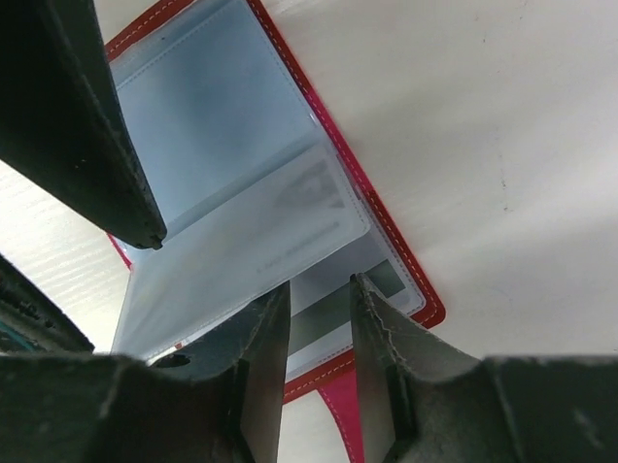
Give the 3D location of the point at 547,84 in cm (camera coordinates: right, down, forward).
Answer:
(8.5, -5.2, 14.6)

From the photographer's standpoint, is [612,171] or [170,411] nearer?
[170,411]

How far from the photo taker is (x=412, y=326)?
95 millimetres

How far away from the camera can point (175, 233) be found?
167 mm

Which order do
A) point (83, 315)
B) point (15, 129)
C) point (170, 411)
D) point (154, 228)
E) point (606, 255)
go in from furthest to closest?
point (83, 315), point (606, 255), point (154, 228), point (15, 129), point (170, 411)

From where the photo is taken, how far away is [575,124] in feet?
0.48

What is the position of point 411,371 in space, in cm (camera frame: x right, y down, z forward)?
(1.6, 2.2, 6.5)

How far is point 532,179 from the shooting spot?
0.15m

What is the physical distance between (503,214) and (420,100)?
2.07 inches

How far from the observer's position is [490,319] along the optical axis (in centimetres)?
16.0

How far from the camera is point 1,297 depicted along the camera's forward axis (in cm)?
8.5

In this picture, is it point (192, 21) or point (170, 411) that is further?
point (192, 21)

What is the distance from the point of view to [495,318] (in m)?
0.16

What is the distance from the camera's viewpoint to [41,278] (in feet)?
0.62

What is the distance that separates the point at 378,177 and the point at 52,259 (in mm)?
145

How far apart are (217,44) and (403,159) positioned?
0.08 m

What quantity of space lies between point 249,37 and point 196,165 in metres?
0.05

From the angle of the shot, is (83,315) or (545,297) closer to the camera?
(545,297)

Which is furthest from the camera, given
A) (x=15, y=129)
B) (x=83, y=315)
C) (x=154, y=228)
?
(x=83, y=315)

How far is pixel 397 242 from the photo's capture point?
161 millimetres

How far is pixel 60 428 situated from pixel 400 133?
0.14 m

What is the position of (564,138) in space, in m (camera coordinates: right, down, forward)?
(0.092, -0.034, 0.147)
